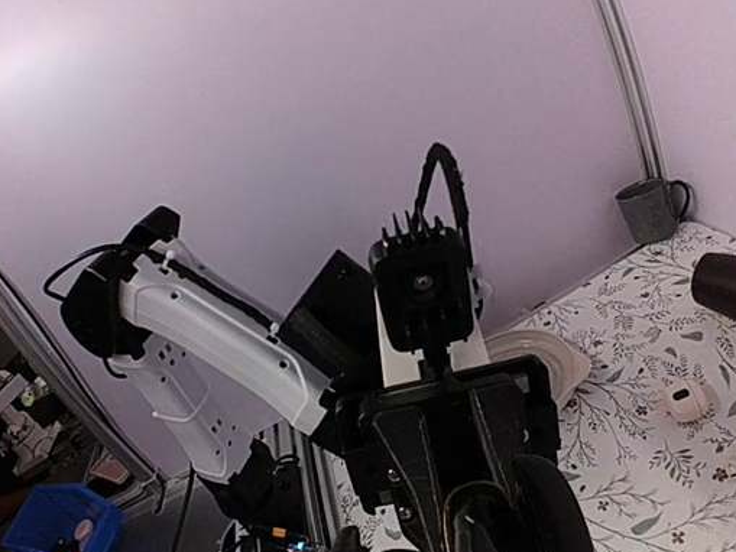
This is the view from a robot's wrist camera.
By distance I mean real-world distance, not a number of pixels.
[request] Let me check the distance from the point at (661, 429) to the point at (255, 281).
[reply] 56.2cm
[request] Judging by depth only, is the point at (661, 429) nearer to the viewer than the point at (77, 81)?
[reply] Yes
[request] which one closer to camera, the point at (715, 314) or the point at (680, 283)?
[reply] The point at (715, 314)
[request] Is the point at (527, 510) further away from the camera than the point at (255, 281)?
[reply] No
